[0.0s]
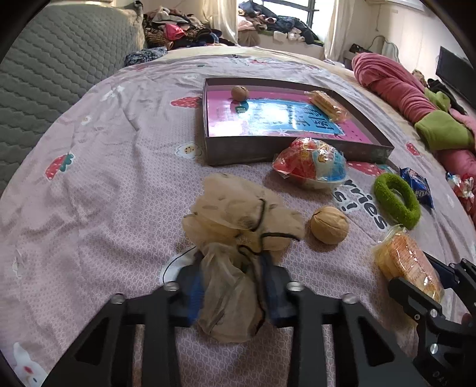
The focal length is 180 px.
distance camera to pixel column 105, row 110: 0.275 metres
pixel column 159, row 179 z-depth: 0.170 metres
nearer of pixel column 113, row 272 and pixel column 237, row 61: pixel column 113, row 272
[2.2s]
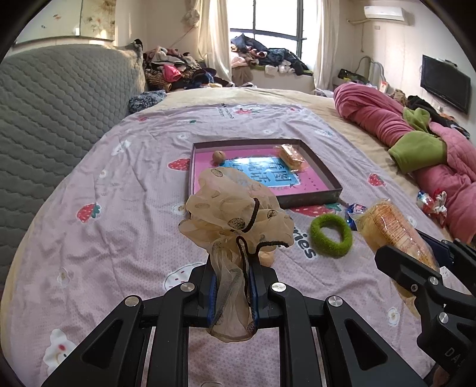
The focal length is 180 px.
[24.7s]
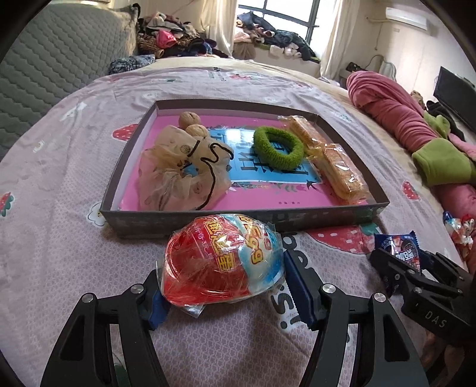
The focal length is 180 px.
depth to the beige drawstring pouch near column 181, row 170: 0.149 metres
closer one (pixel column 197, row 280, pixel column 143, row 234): pixel column 197, row 280
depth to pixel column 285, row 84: 0.557 metres
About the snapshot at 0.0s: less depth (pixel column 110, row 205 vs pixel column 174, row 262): pixel column 174, row 262
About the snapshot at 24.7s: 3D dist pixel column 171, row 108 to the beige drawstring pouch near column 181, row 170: 0.182 metres
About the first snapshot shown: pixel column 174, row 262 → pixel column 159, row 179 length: 0.089 metres
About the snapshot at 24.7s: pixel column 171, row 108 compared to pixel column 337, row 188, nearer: pixel column 337, row 188
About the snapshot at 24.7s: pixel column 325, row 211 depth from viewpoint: 0.148 metres
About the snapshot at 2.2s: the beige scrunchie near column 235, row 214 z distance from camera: 0.092 metres
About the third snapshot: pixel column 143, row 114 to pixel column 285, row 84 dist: 0.537 metres
